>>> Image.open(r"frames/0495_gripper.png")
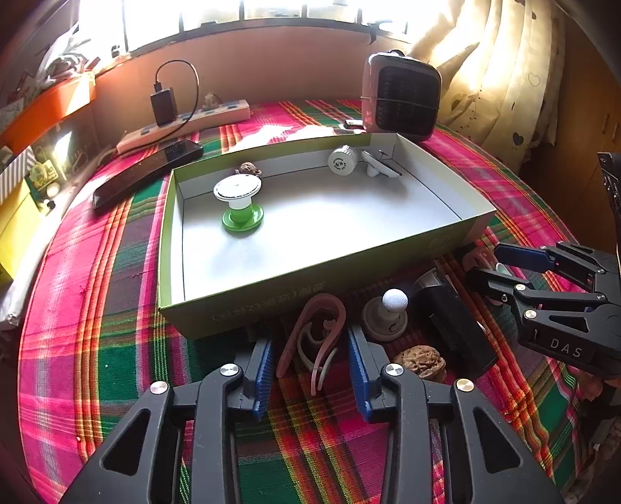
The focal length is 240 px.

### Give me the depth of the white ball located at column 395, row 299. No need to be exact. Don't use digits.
One hundred six millimetres

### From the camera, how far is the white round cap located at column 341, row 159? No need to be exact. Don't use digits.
Two hundred nine millimetres

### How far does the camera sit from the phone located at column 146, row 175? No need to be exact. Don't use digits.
Two hundred seventeen millimetres

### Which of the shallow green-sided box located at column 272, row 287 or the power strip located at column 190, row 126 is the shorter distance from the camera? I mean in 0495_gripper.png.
The shallow green-sided box

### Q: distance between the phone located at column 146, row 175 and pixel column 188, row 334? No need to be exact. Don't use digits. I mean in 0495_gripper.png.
Two hundred seventeen millimetres

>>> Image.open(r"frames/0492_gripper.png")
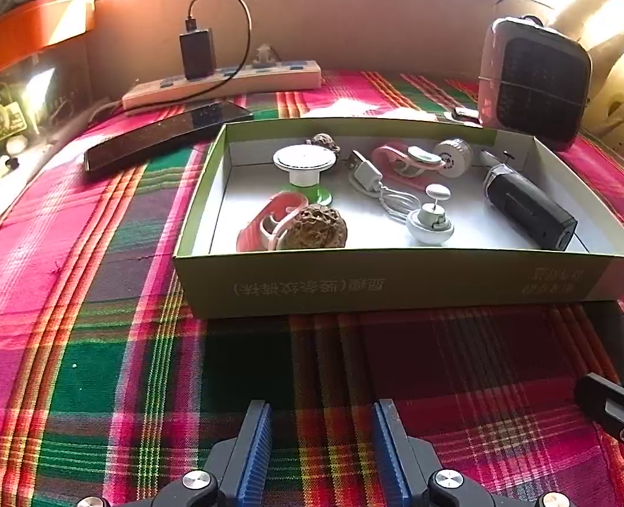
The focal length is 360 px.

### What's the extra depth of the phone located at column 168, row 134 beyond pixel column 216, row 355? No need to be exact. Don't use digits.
One hundred fifty-four millimetres

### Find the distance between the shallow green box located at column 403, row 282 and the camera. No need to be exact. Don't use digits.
One hundred forty-two millimetres

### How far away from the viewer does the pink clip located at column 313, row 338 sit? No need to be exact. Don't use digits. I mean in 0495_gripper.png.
One hundred nineteen millimetres

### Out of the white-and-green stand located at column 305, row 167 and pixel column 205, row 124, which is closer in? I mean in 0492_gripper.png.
The white-and-green stand located at column 305, row 167

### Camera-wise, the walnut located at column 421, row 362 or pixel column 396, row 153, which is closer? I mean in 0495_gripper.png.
The walnut located at column 421, row 362

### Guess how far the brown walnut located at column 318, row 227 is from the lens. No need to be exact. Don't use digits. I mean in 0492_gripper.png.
One hundred fifty-six millimetres

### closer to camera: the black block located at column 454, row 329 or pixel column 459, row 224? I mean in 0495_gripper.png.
The black block located at column 454, row 329

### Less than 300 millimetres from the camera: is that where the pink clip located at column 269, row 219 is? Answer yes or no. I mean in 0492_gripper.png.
Yes

